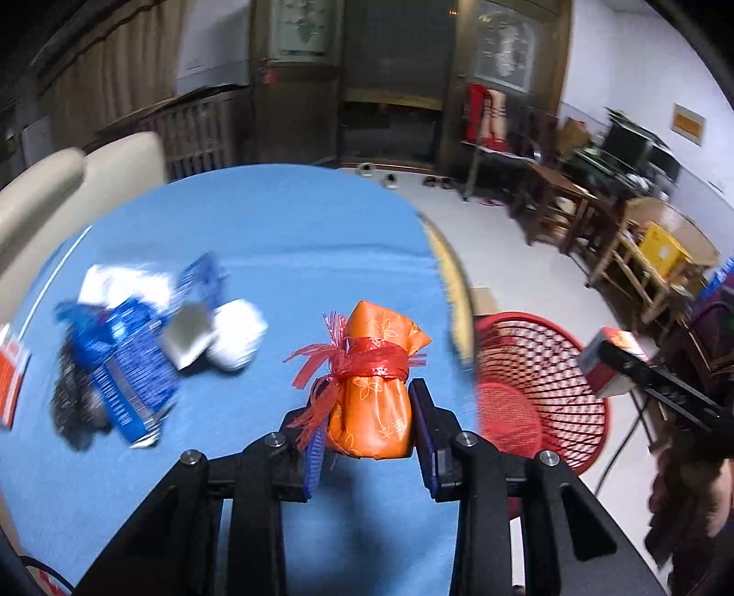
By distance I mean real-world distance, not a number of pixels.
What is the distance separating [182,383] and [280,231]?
10.32 inches

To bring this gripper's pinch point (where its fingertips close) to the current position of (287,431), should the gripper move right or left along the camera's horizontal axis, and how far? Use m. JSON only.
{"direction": "left", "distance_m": 0.026}

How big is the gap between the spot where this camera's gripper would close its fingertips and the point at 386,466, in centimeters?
10.0

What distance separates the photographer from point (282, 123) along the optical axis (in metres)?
1.60

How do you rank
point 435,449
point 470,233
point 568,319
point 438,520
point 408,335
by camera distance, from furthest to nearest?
1. point 470,233
2. point 568,319
3. point 438,520
4. point 408,335
5. point 435,449

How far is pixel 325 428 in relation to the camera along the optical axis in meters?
0.10

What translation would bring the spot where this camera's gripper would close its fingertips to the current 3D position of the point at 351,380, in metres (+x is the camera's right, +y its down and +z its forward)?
(-0.005, -0.009, -0.022)

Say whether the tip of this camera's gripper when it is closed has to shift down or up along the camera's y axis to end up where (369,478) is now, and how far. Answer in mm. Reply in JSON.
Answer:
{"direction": "down", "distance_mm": 87}

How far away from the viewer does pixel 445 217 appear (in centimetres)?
178.8

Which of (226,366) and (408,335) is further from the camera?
(226,366)

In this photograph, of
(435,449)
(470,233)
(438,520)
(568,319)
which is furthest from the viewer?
(470,233)

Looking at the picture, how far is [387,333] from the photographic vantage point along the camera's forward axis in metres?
0.12

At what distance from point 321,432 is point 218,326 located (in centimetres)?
17.3

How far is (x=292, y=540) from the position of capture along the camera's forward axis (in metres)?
0.14

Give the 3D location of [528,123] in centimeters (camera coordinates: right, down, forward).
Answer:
(147.4, -172.7, 180.9)

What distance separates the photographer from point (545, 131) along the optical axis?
1818mm

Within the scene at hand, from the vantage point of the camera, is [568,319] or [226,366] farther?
[568,319]

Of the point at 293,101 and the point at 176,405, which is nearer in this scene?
the point at 176,405

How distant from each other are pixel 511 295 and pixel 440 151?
169.2 centimetres

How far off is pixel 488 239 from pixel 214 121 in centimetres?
207.3

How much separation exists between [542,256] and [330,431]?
6.310 feet

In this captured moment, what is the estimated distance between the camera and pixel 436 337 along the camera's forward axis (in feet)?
0.92

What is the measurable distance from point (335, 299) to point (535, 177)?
1860mm

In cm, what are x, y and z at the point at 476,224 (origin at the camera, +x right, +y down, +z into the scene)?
(75.7, -60.8, 176.5)

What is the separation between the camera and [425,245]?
390 mm

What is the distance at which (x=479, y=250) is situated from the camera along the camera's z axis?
5.046 feet

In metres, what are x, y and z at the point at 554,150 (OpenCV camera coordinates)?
(1.822, -1.574, 1.925)
